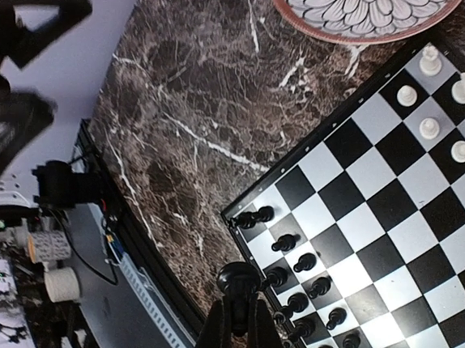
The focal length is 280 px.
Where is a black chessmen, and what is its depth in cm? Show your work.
Location: (306, 262)
Opposite edges: (294, 264), (316, 260)
Span in pixels = sqrt((316 - 294)**2 + (264 - 260)**2) = 22 px
Real span ~ 2.0 cm
Depth = focal length * real span / span in pixels = 280 * 2.0 / 22 = 25.5 cm
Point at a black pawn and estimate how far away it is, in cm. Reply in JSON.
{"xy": [238, 277], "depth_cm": 10.1}
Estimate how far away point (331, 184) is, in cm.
22.9
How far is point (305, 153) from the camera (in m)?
0.245
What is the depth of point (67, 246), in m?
0.671
